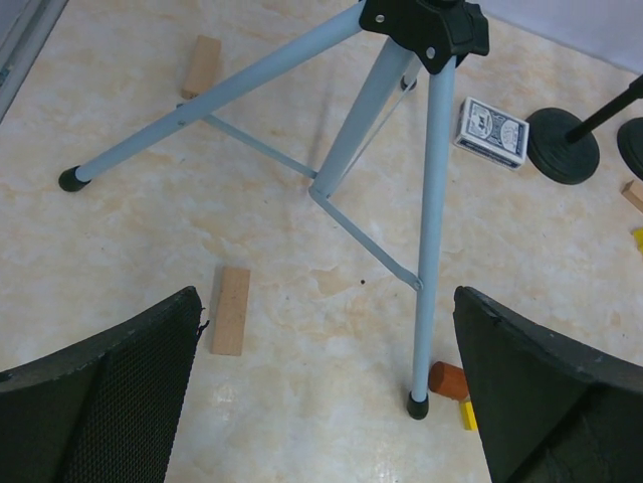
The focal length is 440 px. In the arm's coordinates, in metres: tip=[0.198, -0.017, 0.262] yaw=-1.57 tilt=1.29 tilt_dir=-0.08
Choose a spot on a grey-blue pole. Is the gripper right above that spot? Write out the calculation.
Grey-blue pole: at (440, 101)
Going straight down, the gripper lands at: (246, 375)
Error right in the image ~ 0.068 m
Error up in the image ~ 0.119 m
Image right, in the arm's axes = (cos(yaw), sin(yaw)) = (cos(-1.57), sin(-1.57)) = (0.001, -1.000)
Image up, in the arm's axes = (-sin(yaw), cos(yaw)) = (1.000, 0.001)
Move = error right * image right + error up * image up = 0.068 * (0.001, -1.000) + 0.119 * (1.000, 0.001) = (0.119, -0.068) m
Target = tip + move = (0.198, -0.017) + (0.119, -0.068) = (0.317, -0.085) m
Length of the move = sqrt(0.119**2 + (-0.068)**2) = 0.137 m
Lined up (within 0.02 m)? 0.137 >= 0.02, so no
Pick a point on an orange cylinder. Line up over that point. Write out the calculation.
Orange cylinder: at (449, 384)
Going straight down, the gripper lands at: (246, 375)
Error right in the image ~ 0.179 m
Error up in the image ~ -0.005 m
Image right, in the arm's axes = (cos(yaw), sin(yaw)) = (cos(-1.57), sin(-1.57)) = (0.001, -1.000)
Image up, in the arm's axes = (-sin(yaw), cos(yaw)) = (1.000, 0.001)
Move = error right * image right + error up * image up = 0.179 * (0.001, -1.000) + (-0.005) * (1.000, 0.001) = (-0.005, -0.179) m
Target = tip + move = (0.198, -0.017) + (-0.005, -0.179) = (0.193, -0.196) m
Length of the move = sqrt((-0.005)**2 + (-0.179)**2) = 0.179 m
Already lined up (within 0.02 m)? 0.179 >= 0.02, so no
